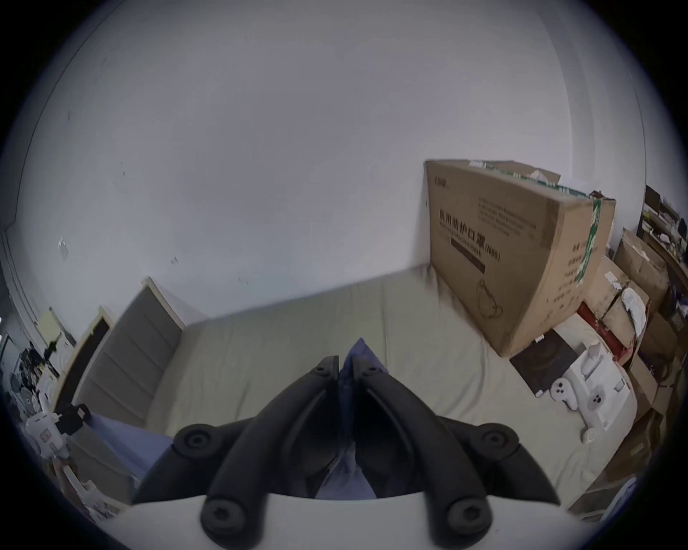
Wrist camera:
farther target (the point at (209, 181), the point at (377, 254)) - The point at (377, 254).
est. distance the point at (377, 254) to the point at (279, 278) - 18.4 inches.
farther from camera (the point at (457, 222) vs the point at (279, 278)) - The point at (279, 278).
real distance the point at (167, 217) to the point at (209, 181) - 11.5 inches.
